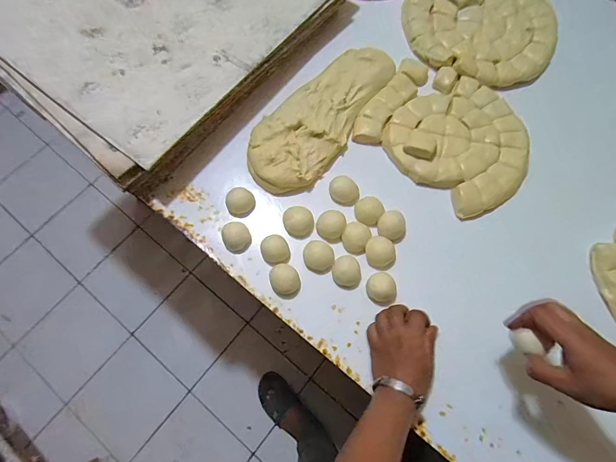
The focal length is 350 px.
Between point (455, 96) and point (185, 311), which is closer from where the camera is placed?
point (455, 96)

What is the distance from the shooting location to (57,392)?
4.228 ft

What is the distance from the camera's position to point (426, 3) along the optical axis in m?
0.793

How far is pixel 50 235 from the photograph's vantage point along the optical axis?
149.8 centimetres

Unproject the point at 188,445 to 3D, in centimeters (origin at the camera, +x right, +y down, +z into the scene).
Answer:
(-41.6, 74.4, 122.9)

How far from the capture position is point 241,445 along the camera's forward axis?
122.4 cm

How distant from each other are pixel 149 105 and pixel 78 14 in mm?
268

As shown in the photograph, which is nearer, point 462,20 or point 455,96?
point 455,96

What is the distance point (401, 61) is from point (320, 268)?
1.539 ft

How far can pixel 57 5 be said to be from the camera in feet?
2.220

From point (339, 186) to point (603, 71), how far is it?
0.903 metres

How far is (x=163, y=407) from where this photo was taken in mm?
1265

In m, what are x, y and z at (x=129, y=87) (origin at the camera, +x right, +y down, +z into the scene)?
(-0.311, -0.250, 0.616)

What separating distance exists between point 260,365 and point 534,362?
3.376ft

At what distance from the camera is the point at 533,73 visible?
2.333ft

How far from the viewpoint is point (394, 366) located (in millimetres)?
498

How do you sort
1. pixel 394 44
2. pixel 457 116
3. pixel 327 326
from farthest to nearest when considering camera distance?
1. pixel 394 44
2. pixel 457 116
3. pixel 327 326

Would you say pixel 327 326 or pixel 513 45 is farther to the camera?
pixel 513 45

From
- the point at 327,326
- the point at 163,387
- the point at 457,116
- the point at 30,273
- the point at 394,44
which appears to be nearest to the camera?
the point at 327,326

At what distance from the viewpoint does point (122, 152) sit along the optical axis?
0.575 meters

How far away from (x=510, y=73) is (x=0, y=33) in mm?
974

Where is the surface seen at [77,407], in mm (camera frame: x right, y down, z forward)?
(-828, 633, 1271)

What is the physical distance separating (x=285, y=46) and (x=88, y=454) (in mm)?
1428
